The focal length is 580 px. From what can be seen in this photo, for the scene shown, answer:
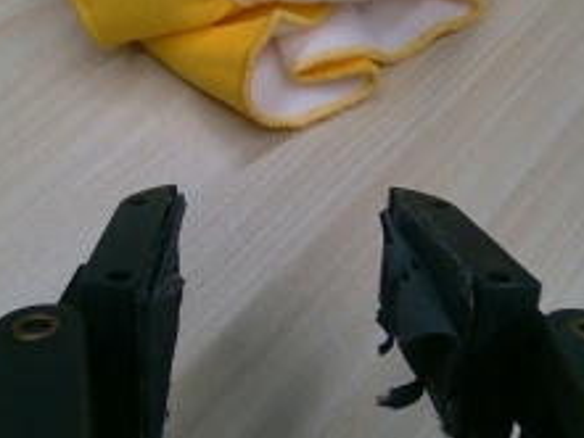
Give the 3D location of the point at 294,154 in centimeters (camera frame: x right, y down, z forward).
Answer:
(0.0, -1.7, 15.5)

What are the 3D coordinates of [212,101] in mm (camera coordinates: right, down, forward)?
(-23, -33, 160)

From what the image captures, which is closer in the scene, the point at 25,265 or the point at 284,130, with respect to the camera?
the point at 25,265

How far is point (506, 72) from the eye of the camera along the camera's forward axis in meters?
0.18

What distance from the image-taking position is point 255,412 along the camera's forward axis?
0.12 meters

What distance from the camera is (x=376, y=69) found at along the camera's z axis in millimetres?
162

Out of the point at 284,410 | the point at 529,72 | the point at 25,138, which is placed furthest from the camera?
the point at 529,72

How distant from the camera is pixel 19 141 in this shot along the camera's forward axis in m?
0.15

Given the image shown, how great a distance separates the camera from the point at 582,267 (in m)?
0.15

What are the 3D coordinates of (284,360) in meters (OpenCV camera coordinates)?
(-0.002, 0.031, 0.128)

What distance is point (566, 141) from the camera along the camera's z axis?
17.0cm

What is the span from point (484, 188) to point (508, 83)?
41mm

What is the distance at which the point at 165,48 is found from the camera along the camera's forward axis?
0.517 ft

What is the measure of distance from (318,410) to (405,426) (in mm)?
19

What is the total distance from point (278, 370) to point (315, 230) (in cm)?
3.6

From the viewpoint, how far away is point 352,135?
161 millimetres

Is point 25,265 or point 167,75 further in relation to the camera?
point 167,75

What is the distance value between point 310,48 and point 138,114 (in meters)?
0.05

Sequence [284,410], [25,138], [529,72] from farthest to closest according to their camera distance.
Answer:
1. [529,72]
2. [25,138]
3. [284,410]

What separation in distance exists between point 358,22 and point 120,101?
71 mm

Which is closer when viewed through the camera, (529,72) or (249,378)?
(249,378)

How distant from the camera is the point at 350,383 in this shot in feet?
0.42

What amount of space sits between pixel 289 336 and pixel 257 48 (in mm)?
72
